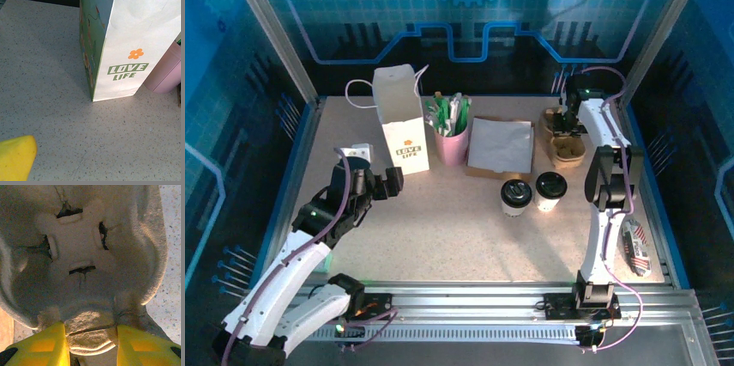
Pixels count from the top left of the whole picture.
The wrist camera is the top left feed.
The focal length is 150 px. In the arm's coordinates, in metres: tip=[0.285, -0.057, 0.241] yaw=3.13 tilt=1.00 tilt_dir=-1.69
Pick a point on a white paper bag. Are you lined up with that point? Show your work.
White paper bag: pixel (136, 45)
Where the gripper would land if it went straight down: (89, 164)
Gap right in the picture: about 0.047 m
Gap up in the picture: about 0.144 m
Picture right, in the arm's axes = (cos(yaw), sin(yaw)) = (cos(3.13), sin(3.13)) = (-1.000, 0.012)
Picture up, in the arm's axes = (-sin(yaw), cos(yaw)) = (-0.012, -1.000)
Move = gap right * picture right + gap up * picture up = 0.047 * (-1.000, 0.012) + 0.144 * (-0.012, -1.000) = (-0.049, -0.143) m
New position = tip + move = (0.285, -0.057) + (-0.049, -0.143) = (0.236, -0.200) m
Distance to move = sqrt((-0.049)^2 + (-0.143)^2) = 0.151 m
Lined up (within 0.02 m)? 0.151 >= 0.02, so no
